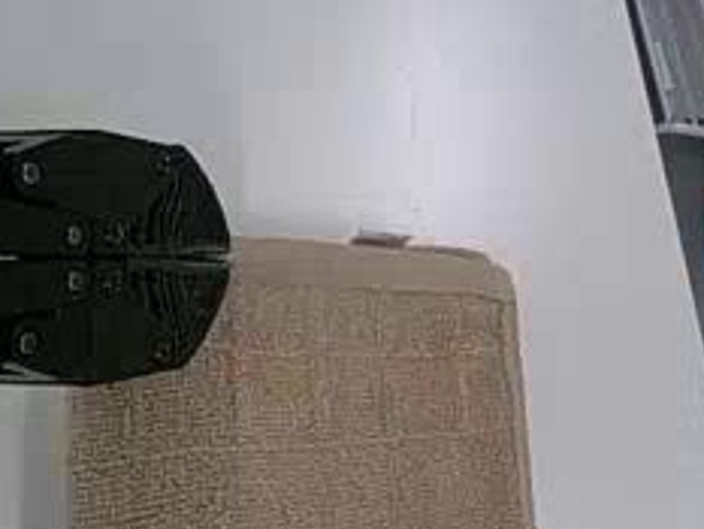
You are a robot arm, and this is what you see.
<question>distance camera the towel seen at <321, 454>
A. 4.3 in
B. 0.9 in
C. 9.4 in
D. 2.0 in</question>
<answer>C</answer>
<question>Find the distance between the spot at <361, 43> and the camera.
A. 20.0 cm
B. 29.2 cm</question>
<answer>B</answer>
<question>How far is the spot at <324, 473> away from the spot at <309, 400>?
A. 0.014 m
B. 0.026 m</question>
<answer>B</answer>
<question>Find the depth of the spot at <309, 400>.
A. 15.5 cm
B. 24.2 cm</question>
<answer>B</answer>
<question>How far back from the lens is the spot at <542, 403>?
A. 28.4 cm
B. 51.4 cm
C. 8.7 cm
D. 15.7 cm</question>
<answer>A</answer>
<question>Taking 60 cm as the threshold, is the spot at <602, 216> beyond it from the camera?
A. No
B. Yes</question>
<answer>A</answer>
